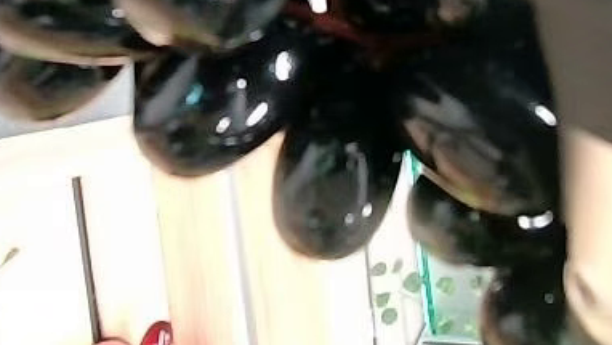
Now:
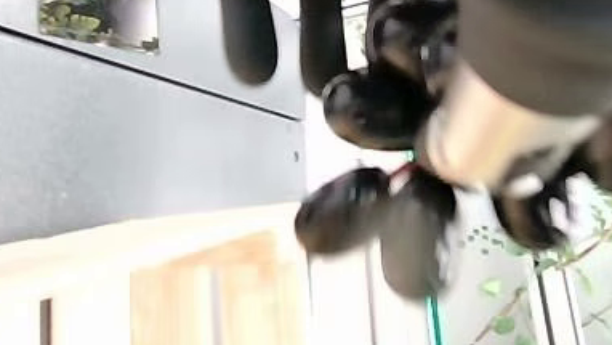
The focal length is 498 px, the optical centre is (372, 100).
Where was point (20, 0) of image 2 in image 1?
out of view
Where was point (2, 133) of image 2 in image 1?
hidden
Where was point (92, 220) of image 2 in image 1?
[108, 113]
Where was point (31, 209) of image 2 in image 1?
hidden
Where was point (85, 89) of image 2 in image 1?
out of view
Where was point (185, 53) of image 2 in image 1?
out of view
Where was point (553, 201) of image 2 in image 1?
moved
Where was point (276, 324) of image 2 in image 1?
hidden
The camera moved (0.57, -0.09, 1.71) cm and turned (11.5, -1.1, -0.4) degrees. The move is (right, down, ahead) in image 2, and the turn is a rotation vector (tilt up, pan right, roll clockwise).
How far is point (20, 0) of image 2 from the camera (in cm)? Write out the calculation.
In image 1: out of view, so can't triangulate
Depth by eye: about 32.4 cm
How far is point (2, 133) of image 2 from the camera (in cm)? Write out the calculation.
In image 1: hidden, so can't triangulate
Depth by eye: about 29.4 cm
